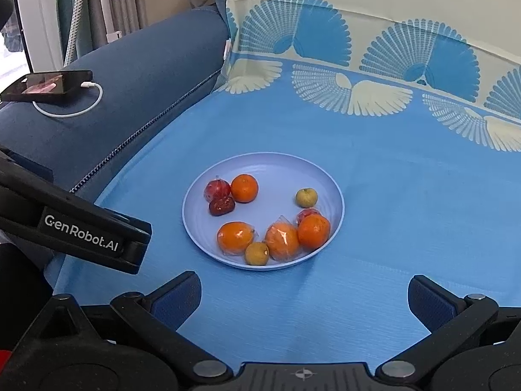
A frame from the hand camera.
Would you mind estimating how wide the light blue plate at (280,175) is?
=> about 0.199 m
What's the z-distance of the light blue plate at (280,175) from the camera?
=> about 0.451 m
